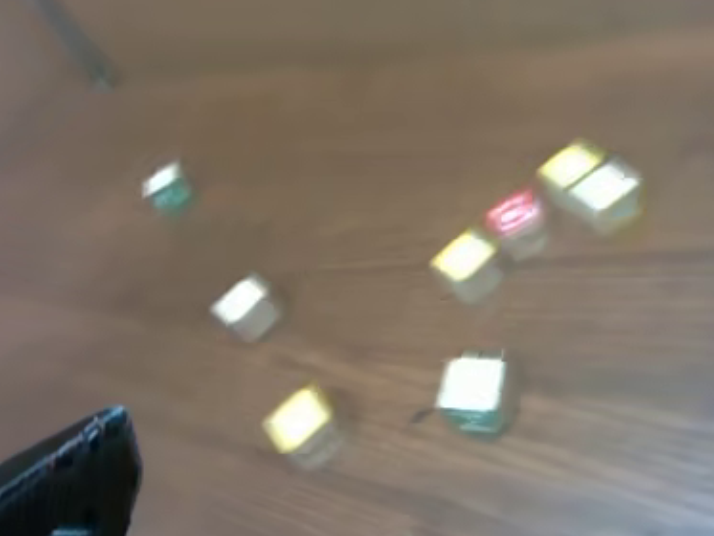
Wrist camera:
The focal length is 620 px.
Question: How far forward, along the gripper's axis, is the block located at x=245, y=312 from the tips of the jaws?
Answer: 30.8 cm

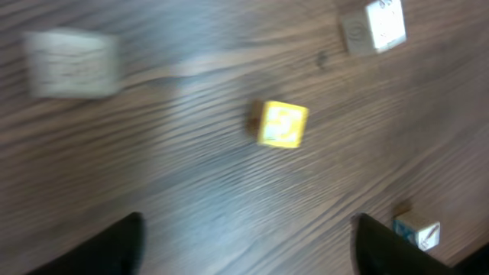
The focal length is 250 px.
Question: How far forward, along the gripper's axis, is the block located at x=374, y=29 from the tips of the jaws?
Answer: 12.3 cm

